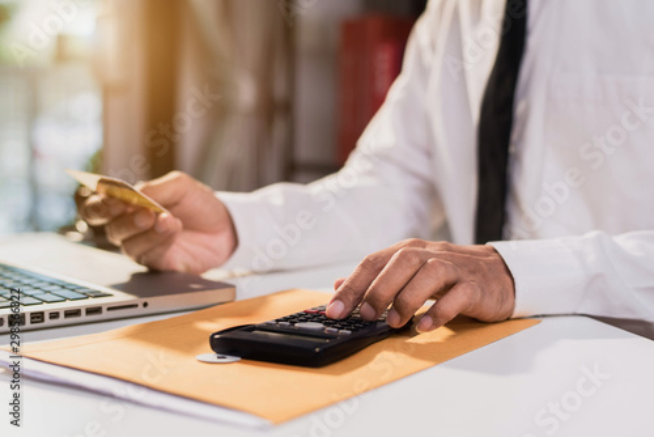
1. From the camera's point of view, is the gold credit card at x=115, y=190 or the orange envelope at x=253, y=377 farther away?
the gold credit card
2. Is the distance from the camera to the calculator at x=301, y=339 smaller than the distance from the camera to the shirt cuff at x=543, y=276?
yes
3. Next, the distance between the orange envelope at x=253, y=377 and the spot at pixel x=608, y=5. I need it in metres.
0.614 m
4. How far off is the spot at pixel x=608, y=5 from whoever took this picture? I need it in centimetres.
112.1 cm
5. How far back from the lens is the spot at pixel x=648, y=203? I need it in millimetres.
1105 mm
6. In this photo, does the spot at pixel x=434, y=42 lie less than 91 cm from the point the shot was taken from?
no
